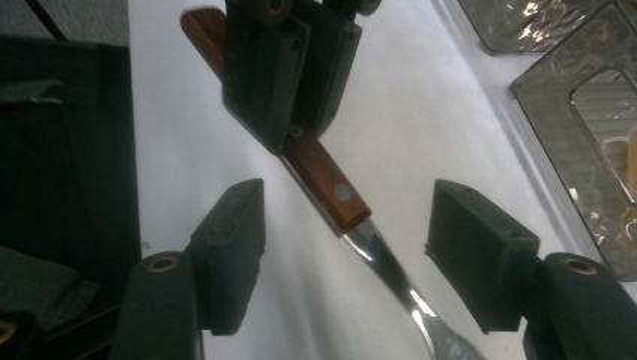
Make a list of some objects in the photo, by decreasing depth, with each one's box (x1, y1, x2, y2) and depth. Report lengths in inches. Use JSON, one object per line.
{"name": "clear plastic container", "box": [460, 0, 608, 52], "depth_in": 9.4}
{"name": "clear plastic container", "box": [512, 0, 637, 280], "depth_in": 7.9}

